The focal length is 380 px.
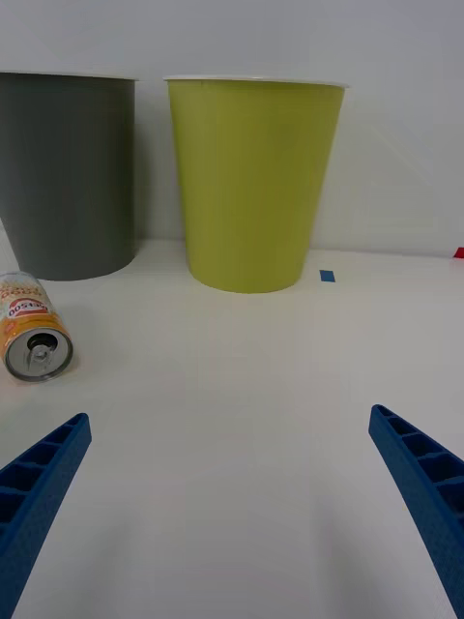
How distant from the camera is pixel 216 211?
42.2cm

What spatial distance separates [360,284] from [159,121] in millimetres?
360

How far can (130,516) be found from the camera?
0.713 feet

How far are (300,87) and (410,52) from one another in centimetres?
24.2

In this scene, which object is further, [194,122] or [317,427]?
[194,122]

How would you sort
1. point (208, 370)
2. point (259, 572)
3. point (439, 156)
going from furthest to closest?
1. point (439, 156)
2. point (208, 370)
3. point (259, 572)

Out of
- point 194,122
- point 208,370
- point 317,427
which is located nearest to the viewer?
point 317,427

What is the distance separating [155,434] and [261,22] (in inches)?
19.61

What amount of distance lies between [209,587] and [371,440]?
148mm

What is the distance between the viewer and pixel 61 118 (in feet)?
1.250

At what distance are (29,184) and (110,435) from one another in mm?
301

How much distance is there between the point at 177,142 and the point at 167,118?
14.1 cm

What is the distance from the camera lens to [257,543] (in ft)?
0.681

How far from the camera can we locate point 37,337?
0.982ft

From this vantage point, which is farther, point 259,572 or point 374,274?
point 374,274

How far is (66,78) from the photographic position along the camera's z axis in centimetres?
36.4

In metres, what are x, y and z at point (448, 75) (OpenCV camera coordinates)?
(0.281, -0.304, 0.486)

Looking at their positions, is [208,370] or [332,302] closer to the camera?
[208,370]

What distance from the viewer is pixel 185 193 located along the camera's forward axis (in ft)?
1.460

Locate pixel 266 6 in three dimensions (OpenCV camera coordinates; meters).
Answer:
(0.044, -0.373, 0.460)

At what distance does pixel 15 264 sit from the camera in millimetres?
522

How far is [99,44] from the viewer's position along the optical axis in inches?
19.22

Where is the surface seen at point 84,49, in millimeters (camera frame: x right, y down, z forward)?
(-192, -342, 492)
